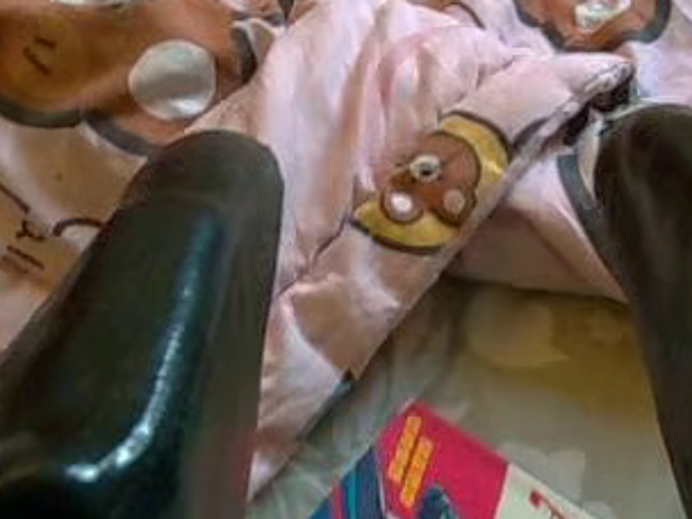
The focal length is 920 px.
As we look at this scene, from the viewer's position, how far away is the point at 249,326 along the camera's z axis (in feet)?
0.28

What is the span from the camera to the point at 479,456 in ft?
1.26

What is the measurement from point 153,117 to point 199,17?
2.31 inches

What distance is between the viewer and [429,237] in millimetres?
395

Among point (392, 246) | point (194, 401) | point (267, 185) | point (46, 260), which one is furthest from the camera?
point (46, 260)

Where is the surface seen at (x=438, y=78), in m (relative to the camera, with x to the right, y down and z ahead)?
(0.044, -0.088, 0.435)

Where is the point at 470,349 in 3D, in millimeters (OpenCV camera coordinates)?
(57, 41, 426)

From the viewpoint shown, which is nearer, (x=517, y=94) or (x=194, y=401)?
(x=194, y=401)

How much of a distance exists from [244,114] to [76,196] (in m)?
0.10

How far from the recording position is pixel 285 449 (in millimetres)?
380

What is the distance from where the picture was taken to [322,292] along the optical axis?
1.281 ft

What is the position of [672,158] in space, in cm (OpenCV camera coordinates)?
(3.1, -0.9, 8.3)

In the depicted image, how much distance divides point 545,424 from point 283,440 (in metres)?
0.11

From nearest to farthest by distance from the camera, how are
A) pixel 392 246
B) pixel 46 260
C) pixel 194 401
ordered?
1. pixel 194 401
2. pixel 392 246
3. pixel 46 260

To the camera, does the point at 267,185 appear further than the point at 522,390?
No

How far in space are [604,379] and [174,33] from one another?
0.869ft

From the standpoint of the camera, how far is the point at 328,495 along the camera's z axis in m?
0.38

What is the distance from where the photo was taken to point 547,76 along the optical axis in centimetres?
42.5

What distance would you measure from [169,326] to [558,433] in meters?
0.35

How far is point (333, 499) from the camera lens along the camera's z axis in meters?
0.38

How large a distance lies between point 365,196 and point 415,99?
0.06 metres

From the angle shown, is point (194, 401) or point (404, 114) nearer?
point (194, 401)

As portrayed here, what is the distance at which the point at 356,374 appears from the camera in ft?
1.30
